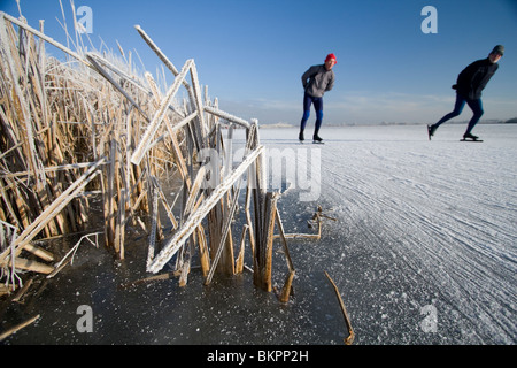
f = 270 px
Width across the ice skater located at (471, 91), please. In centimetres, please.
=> 48.4 centimetres
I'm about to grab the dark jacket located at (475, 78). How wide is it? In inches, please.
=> 18.9 inches
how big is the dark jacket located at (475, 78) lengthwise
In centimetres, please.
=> 77.6 centimetres
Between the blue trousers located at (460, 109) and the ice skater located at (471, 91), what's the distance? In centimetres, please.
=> 35.1 centimetres
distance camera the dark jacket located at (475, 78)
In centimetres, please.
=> 468.5 centimetres
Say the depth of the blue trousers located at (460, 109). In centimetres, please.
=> 498.7 centimetres
